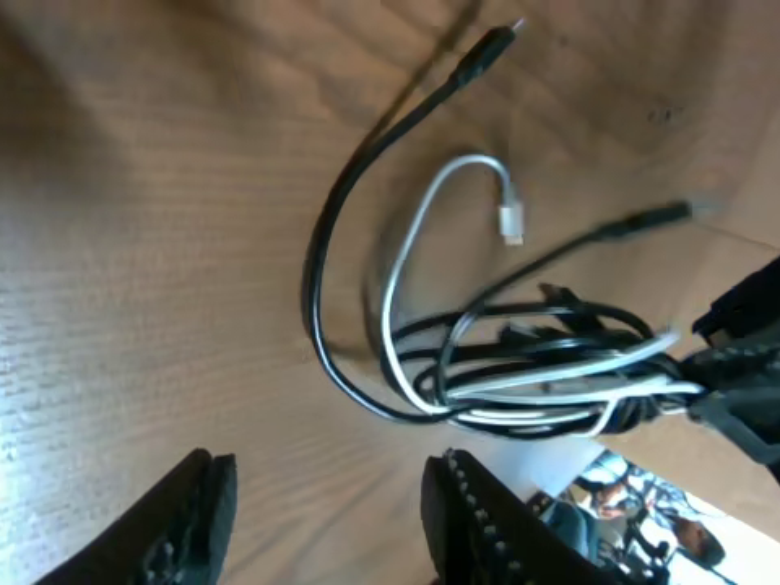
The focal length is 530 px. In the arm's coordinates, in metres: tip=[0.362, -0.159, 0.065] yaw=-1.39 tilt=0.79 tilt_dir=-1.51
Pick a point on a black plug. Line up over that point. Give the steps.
Black plug: at (499, 38)
Spot straight below the gripper: (129, 314)
Offset right in the image ≈ 0.154 m
Offset up in the image ≈ 0.058 m
Image right, in the arm's axes = (cos(yaw), sin(yaw)) = (cos(-1.39), sin(-1.39)) = (0.180, -0.984)
Image up, in the arm's axes = (-sin(yaw), cos(yaw)) = (0.984, 0.180)
Move = offset right × image right + offset up × image up = 0.154 × (0.180, -0.984) + 0.058 × (0.984, 0.180) = (0.085, -0.141) m
Target = tip + move = (0.362, -0.159) + (0.085, -0.141) = (0.447, -0.300) m
Distance to move = √(0.085² + (-0.141)²) = 0.165 m
Lined up already (within 0.02 m)? 0.165 ≥ 0.02, so no
